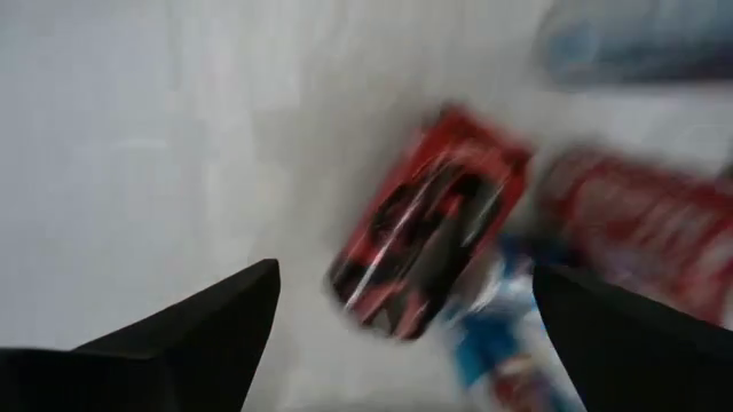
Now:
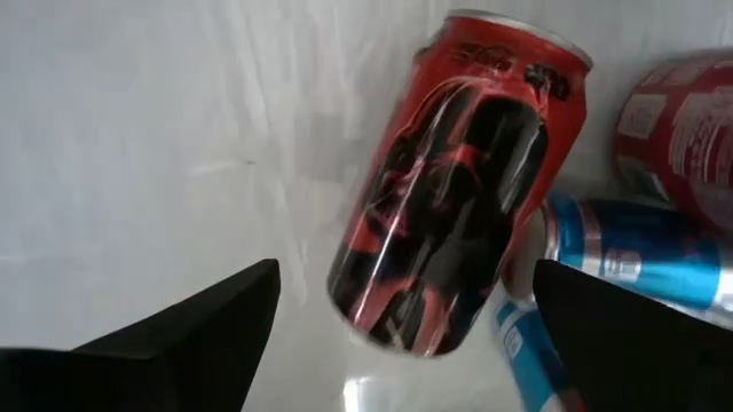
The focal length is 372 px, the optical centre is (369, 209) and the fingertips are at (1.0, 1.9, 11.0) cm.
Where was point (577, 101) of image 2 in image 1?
[523, 177]
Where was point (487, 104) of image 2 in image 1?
[471, 171]
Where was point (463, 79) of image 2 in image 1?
[456, 153]
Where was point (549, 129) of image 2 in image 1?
[505, 194]
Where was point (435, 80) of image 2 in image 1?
[436, 149]
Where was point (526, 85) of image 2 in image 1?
[496, 163]
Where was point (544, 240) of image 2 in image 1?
[485, 270]
